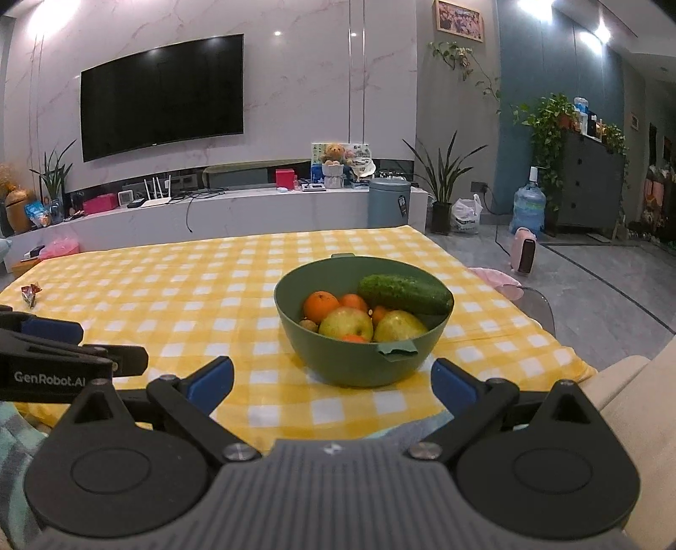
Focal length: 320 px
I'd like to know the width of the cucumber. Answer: roughly 37 millimetres
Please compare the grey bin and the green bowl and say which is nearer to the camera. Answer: the green bowl
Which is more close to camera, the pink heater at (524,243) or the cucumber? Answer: the cucumber
